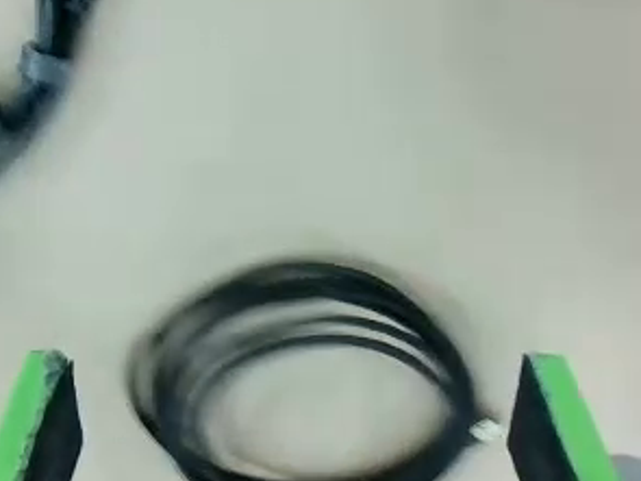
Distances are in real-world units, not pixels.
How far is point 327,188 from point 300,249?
30 millimetres

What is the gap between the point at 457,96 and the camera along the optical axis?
299mm

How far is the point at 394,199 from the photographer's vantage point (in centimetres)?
31.9

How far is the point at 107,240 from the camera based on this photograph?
1.104ft

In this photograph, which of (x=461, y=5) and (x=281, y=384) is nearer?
(x=461, y=5)

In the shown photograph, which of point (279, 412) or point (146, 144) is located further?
point (279, 412)

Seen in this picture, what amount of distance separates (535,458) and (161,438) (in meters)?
0.284

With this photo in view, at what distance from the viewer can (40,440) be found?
110 millimetres

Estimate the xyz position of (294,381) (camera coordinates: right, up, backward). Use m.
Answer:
(-0.012, -0.066, -0.364)

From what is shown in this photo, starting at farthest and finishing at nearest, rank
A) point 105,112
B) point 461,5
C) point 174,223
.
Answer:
1. point 174,223
2. point 105,112
3. point 461,5

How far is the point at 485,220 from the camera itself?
1.055 feet

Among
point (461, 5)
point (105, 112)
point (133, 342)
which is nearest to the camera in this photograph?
point (461, 5)

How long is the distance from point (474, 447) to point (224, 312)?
14.0 centimetres

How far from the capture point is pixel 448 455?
0.364 metres

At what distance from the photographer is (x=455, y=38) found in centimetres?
28.8

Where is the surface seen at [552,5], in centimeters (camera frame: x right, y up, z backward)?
(8.9, 8.7, -28.0)

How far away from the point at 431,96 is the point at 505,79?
0.030m

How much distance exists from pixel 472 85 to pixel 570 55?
41mm

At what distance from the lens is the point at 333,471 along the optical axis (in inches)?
15.26

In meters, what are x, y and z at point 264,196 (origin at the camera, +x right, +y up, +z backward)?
(-0.023, 0.018, -0.323)

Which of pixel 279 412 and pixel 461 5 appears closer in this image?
pixel 461 5

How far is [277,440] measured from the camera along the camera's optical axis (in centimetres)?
38.1

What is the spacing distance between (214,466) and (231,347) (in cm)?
7.4
